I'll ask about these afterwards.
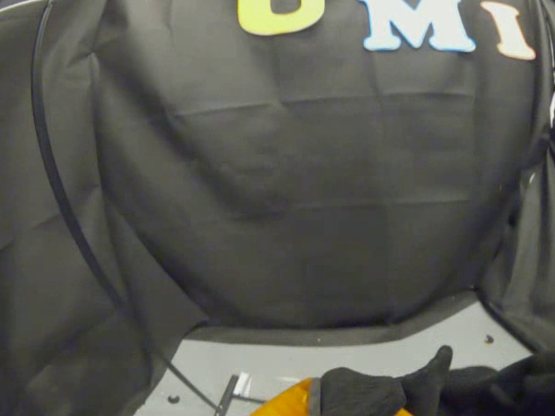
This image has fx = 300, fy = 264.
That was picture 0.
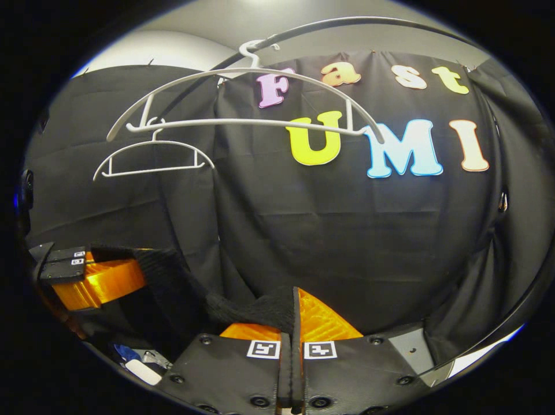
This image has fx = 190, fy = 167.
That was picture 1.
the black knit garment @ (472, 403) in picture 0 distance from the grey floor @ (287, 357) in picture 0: 38.5 inches.
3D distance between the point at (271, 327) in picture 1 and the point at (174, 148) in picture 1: 41.7 inches.
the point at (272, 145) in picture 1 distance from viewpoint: 36.9 inches.
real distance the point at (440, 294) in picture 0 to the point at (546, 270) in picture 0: 18.6 inches.
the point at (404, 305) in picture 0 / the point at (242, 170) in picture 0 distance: 32.2 inches.
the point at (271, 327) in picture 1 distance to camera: 3.4 inches.
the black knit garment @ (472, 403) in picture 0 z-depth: 4.4 inches.
